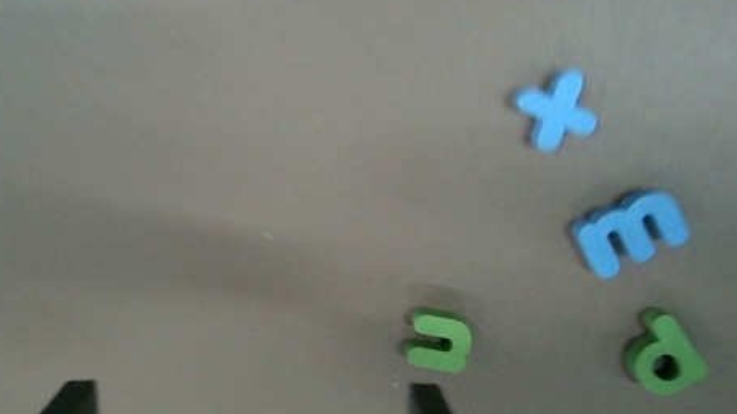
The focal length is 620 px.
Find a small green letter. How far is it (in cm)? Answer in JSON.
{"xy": [662, 357], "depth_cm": 25.0}
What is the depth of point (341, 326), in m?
0.263
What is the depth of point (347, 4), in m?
0.233
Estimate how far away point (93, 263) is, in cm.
26.6
